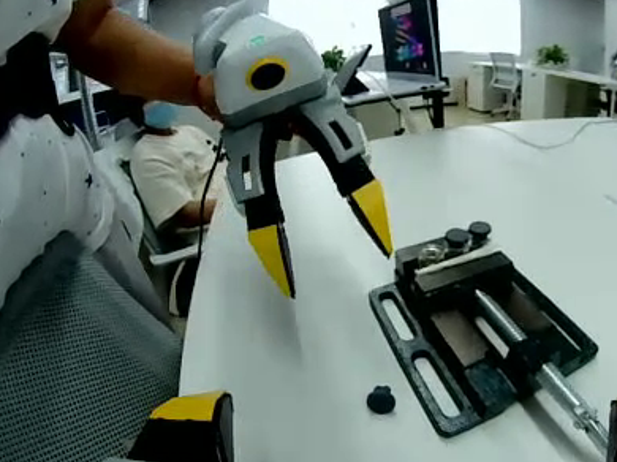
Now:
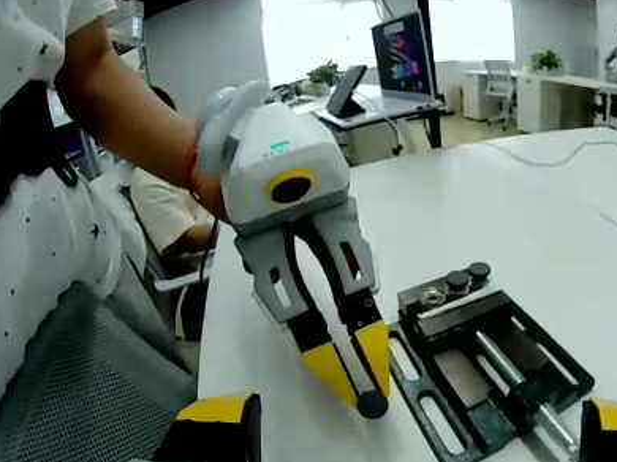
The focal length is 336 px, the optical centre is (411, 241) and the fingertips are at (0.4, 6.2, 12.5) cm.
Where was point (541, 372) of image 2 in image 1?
[544, 334]
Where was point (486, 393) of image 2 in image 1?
[484, 353]
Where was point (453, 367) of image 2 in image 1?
[450, 327]
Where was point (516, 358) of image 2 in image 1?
[517, 317]
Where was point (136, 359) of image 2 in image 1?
[121, 314]
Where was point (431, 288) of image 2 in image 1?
[429, 246]
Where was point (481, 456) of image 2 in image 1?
[479, 420]
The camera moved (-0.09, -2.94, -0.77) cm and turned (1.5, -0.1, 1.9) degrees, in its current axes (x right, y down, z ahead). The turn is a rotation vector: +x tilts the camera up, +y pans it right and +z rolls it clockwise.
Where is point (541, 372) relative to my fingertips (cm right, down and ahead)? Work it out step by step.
In image 1: (544, 334)
Lens distortion: too large to triangulate
Depth ~ 22.1 cm
Right of the camera ~ 9.6 cm
Down from the camera ~ 9.7 cm
Offset = (right, down, depth) - fingertips = (9.6, 9.7, 22.1) - (0.4, 6.2, 12.5) = (9.2, 3.5, 9.6) cm
Between the fingers? no
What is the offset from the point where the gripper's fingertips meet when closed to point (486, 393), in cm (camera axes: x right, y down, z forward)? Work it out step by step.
In image 1: (484, 353)
Lens distortion: too large to triangulate
Depth ~ 21.4 cm
Right of the camera ~ 5.3 cm
Down from the camera ~ 10.6 cm
Offset = (right, down, depth) - fingertips = (5.3, 10.6, 21.4) - (0.4, 6.2, 12.5) = (4.9, 4.4, 8.9) cm
Between the fingers? no
